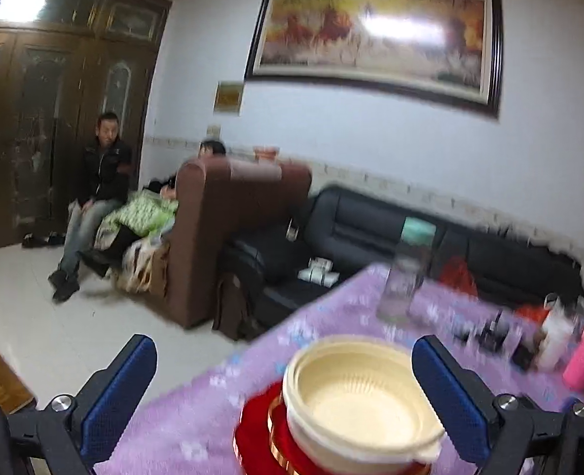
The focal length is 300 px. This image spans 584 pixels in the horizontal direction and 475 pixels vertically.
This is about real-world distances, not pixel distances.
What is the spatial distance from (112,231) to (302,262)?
1197mm

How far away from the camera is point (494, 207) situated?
1.559 m

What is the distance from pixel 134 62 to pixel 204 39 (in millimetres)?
803

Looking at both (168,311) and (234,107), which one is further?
(234,107)

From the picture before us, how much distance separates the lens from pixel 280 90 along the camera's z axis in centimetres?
215.2

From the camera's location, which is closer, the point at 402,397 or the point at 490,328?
the point at 402,397

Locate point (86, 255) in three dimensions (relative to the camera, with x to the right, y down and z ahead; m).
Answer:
(-1.247, 0.097, 1.532)

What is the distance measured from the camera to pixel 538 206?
1.402 meters

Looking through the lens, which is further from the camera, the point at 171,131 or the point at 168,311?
the point at 171,131

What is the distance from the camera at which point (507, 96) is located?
138.1 cm

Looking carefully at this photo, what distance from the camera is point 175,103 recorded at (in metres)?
2.747

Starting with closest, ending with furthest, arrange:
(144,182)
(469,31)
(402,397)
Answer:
1. (402,397)
2. (469,31)
3. (144,182)

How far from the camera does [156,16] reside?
2448 mm

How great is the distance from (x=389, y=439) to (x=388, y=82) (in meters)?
2.028

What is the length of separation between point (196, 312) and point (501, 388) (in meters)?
1.475

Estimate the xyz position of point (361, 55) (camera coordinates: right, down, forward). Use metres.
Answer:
(0.488, -1.267, 1.795)

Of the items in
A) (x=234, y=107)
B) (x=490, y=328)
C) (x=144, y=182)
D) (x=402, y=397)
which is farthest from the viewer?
(x=144, y=182)

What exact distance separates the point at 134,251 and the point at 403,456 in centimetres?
176.4

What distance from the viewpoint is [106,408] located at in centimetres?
6.3

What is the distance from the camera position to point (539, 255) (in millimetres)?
1304

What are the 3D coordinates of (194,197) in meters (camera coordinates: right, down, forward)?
(-0.448, -0.184, 1.337)

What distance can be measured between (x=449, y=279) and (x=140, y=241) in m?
1.649

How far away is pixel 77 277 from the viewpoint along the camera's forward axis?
160.5cm
